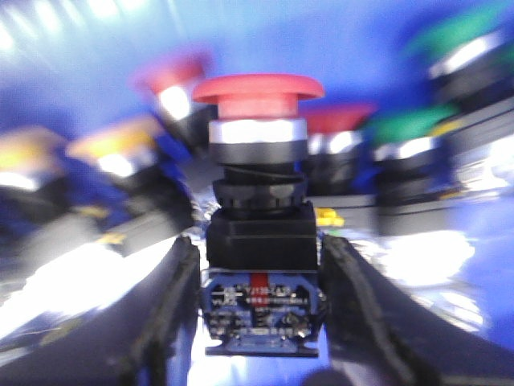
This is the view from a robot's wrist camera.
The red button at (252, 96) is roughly 1.2 cm across.
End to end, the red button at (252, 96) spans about 3.8 cm.
